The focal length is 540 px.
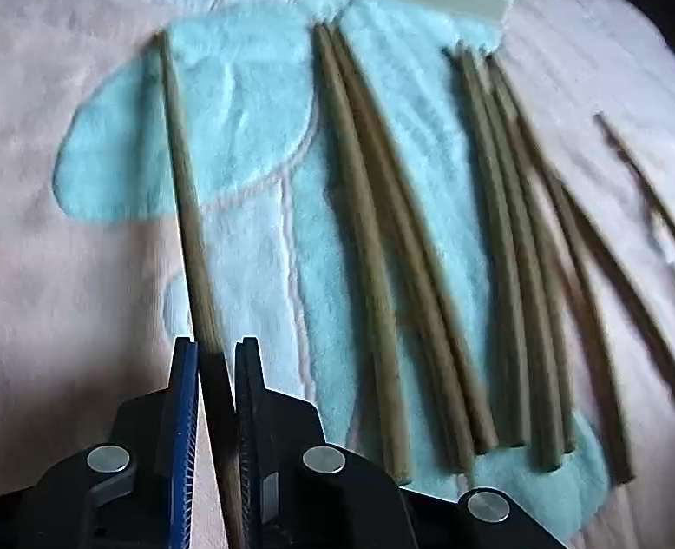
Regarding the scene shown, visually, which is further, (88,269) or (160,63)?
(160,63)

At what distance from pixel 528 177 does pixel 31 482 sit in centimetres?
22.6

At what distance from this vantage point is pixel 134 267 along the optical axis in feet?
0.51

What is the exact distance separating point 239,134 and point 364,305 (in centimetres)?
8.7

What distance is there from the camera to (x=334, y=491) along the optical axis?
2.83 inches

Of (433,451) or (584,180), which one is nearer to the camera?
(433,451)

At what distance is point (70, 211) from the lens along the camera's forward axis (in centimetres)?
16.0

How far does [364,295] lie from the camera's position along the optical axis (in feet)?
0.58

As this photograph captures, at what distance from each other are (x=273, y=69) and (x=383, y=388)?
0.526 feet

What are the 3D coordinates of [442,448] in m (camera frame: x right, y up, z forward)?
(0.033, -0.052, 0.154)

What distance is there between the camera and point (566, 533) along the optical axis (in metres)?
0.15

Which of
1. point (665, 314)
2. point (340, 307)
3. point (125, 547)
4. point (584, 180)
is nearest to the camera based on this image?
point (125, 547)

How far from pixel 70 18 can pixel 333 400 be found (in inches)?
8.78

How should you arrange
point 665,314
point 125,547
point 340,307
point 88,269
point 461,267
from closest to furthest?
point 125,547, point 88,269, point 340,307, point 461,267, point 665,314

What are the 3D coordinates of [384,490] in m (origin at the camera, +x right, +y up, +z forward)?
(0.008, -0.031, 0.072)

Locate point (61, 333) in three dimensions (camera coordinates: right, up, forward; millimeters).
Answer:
(-76, -18, 135)

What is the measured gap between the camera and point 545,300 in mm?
196

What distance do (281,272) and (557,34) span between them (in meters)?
0.36

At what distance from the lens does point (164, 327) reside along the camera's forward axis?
14.8 centimetres

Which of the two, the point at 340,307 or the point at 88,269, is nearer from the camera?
the point at 88,269

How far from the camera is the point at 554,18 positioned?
0.42 metres

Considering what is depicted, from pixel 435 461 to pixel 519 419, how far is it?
0.03 m

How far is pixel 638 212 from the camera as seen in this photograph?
0.26 metres
